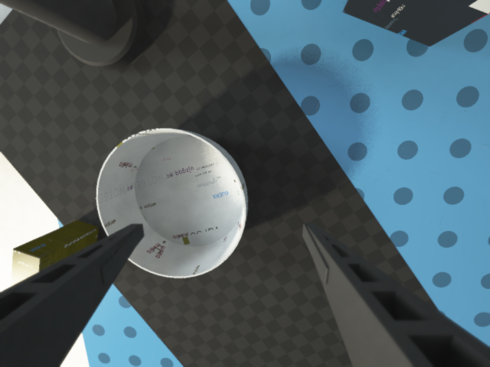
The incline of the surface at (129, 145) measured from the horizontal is 87 deg.
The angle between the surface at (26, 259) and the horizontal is 0 deg.
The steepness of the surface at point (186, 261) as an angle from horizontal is 83 deg.
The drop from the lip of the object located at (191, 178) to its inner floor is 53 mm.
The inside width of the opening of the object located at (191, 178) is 145 mm.
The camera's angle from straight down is 14 deg.
